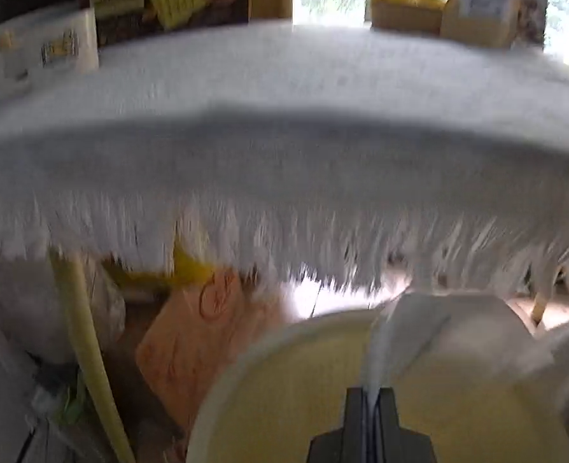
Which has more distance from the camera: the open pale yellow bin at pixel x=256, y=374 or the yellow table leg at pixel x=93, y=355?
The yellow table leg.

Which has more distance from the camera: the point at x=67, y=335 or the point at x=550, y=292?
The point at x=67, y=335.

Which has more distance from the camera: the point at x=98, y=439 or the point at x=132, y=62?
The point at x=98, y=439.

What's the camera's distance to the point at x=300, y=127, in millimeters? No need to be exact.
About 207 mm.

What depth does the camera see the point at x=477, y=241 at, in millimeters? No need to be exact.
About 214 mm.

